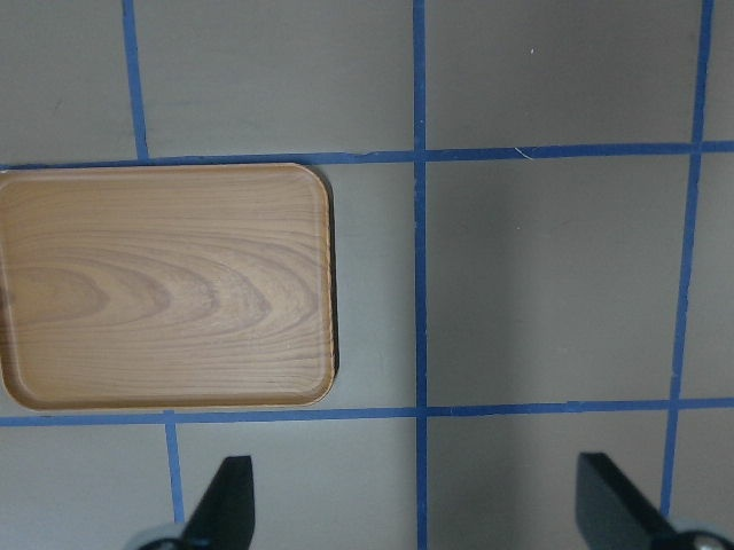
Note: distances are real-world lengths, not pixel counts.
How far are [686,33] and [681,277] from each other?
21.1 centimetres

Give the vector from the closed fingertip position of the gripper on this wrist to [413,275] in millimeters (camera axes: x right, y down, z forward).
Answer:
(27, -59, 326)

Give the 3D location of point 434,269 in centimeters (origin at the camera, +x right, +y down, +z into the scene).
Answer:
(5.8, -0.7, 48.5)

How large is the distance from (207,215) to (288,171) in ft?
0.274

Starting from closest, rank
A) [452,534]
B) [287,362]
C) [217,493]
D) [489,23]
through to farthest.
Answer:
[217,493]
[489,23]
[287,362]
[452,534]

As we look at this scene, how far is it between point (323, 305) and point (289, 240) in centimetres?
6.7

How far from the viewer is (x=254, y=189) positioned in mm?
470

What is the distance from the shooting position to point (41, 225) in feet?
1.560

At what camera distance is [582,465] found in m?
0.144

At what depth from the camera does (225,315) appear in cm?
49.2

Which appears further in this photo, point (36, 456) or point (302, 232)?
point (36, 456)

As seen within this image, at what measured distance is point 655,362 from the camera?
0.502 meters

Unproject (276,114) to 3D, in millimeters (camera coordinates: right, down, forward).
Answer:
(-80, -141, 460)

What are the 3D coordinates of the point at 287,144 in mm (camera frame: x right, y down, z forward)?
(-72, -116, 465)

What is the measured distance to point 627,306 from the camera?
0.492 metres

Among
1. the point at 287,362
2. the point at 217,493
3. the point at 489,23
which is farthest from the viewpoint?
the point at 287,362

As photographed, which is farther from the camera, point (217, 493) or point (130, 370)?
point (130, 370)

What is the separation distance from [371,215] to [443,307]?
0.354ft

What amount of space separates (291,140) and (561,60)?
0.240 meters

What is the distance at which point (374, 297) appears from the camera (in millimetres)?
490

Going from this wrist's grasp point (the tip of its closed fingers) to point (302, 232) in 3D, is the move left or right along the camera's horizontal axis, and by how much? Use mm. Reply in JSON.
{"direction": "left", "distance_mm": 73}

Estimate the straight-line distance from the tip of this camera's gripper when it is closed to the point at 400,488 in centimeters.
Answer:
39.7

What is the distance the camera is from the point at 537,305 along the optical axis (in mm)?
492

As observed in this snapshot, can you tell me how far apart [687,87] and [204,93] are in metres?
0.415

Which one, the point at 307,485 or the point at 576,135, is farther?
the point at 307,485

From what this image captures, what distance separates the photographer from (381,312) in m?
0.493

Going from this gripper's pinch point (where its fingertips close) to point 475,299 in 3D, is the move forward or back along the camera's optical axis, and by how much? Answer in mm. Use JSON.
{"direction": "forward", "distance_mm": 330}
